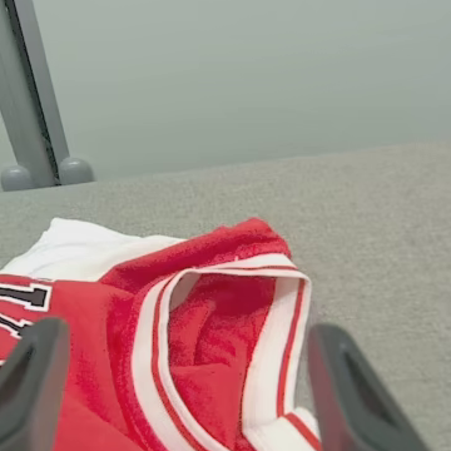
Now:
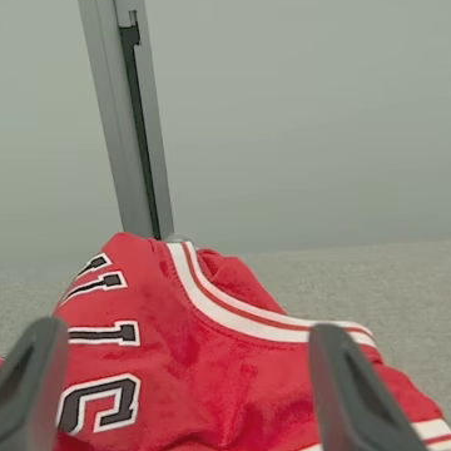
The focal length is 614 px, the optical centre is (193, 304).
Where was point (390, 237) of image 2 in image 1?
[288, 150]
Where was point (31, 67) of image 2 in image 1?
out of view
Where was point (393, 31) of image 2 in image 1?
out of view
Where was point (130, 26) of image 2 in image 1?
out of view
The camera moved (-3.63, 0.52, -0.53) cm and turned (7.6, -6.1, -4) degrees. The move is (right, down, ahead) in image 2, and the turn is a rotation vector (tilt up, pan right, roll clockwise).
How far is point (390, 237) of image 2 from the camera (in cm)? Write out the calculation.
Match in image 1: (288, 150)
Lens distortion: small
Corrected for the turn = (288, 150) rotated by (-7.6, 6.1, 4) degrees = (361, 241)
Shift in x = 361 − 390 = -29 px
Pixels from centre = 361 − 193 = 168 px
Depth = (focal length × move right − pixels from centre × move ahead) ÷ shift = (614 × (-3.63) − 168 × (-0.53)) ÷ (-29) = (-2228.82 − (-89.04)) ÷ (-29) = -2139.78 ÷ (-29) = 73.8 cm
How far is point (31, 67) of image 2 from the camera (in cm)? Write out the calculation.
Match in image 1: out of view, so can't triangulate
Depth by eye ≈ 66.0 cm
